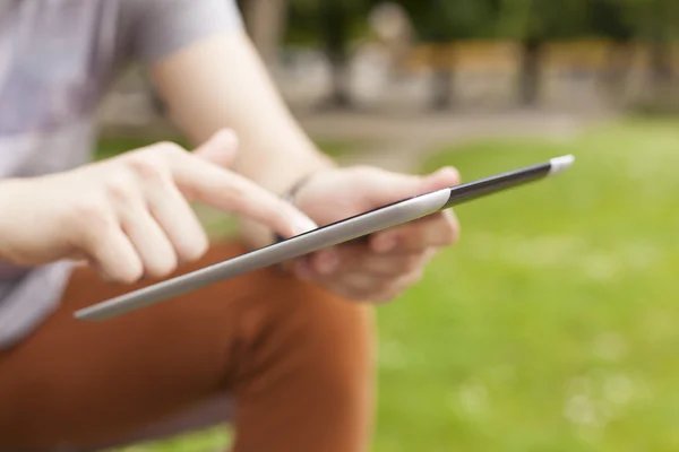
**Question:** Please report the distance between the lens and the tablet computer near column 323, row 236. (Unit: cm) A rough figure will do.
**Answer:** 73 cm

